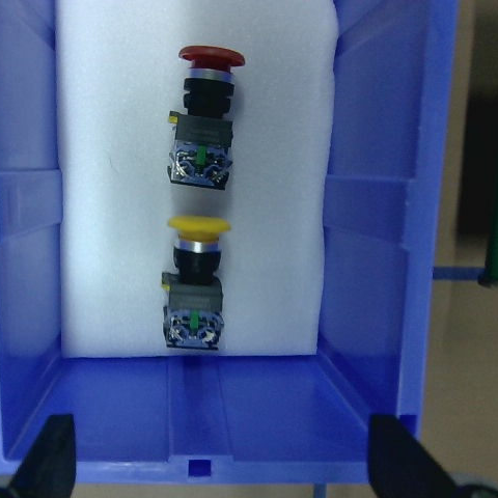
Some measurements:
Q1. How far away does the blue bin located at (21, 206) sit from the point where this was shot (mm)? Answer in a sentence.
A1. The scene depth at the blue bin located at (21, 206) is 232 mm.

Q2. Vertical offset of the red button located at (205, 131) w.r.t. gripper axis, end-effector frame. Use mm. Answer in a sentence.
A2. The gripper-frame vertical offset from the gripper line to the red button located at (205, 131) comes out to 111 mm up.

Q3. what's the forward distance to the red button located at (205, 131) from the fingertips along the approach axis
Use mm. Answer in a sentence.
A3. Along the tool axis, the red button located at (205, 131) sits beyond the tool tip by 123 mm.

Q4. Could you tell me how far to the left or right the red button located at (205, 131) is from the fingers (mm)? Answer in a sentence.
A4. The arm's lateral step to align the jaws with the red button located at (205, 131) is 4 mm to the left.

Q5. Is the blue bin located at (21, 206) leftward or rightward of the gripper? Answer in a sentence.
A5. Relative to my fingers, the blue bin located at (21, 206) is on my left.

Q6. Would you say the end effector should go up or down, in its camera view, to point directly at the blue bin located at (21, 206)? Answer in a sentence.
A6. Per the wrist feed, pointing the jaws at the blue bin located at (21, 206) needs a move up.

